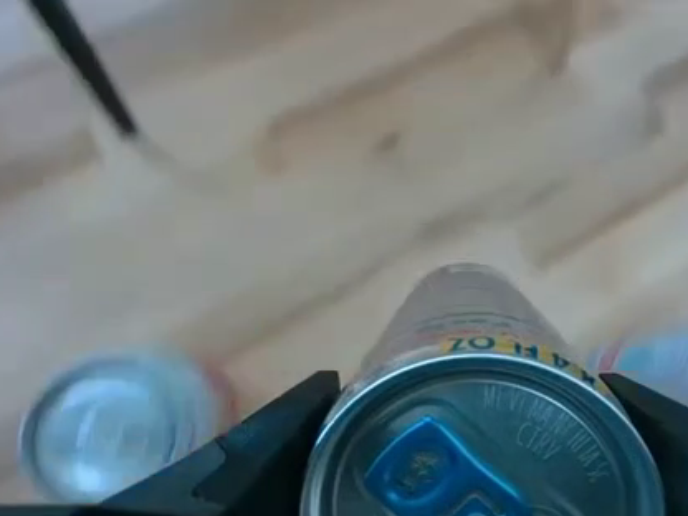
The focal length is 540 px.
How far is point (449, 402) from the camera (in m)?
0.078
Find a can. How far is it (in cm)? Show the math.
Position in the image: (485, 493)
Opposite edges: (321, 430), (634, 430)
Apparent span = 634 - 321 = 313 px
Physical span ~ 4.5 cm
Distance from the camera = focal length * physical span / apparent span = 540 * 4.5 / 313 = 7.8 cm
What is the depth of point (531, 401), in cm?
7.8
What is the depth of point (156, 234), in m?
0.325
